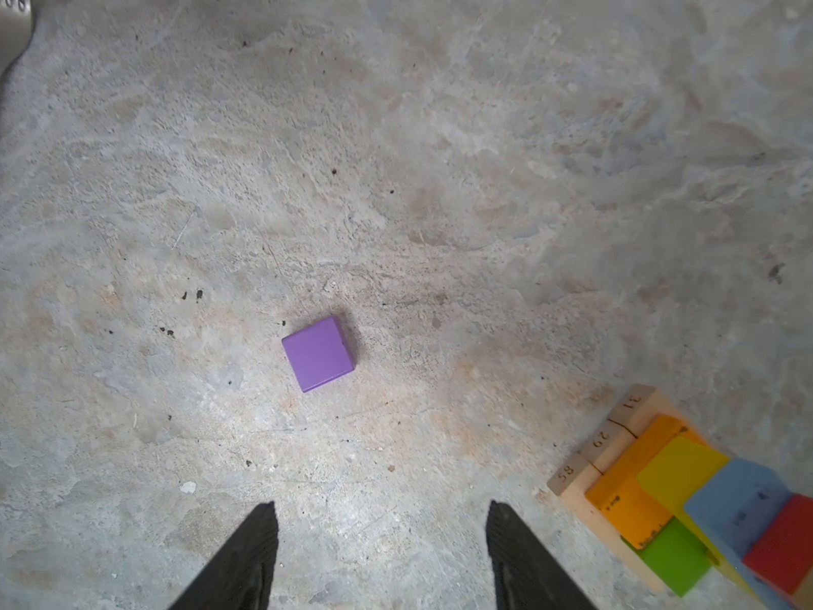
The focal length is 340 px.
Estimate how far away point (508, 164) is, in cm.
18.9
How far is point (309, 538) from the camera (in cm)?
19.8
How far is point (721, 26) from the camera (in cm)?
18.6
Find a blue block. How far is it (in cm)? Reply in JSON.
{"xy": [738, 502], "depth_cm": 12.3}
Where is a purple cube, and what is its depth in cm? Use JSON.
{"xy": [317, 352], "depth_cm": 17.9}
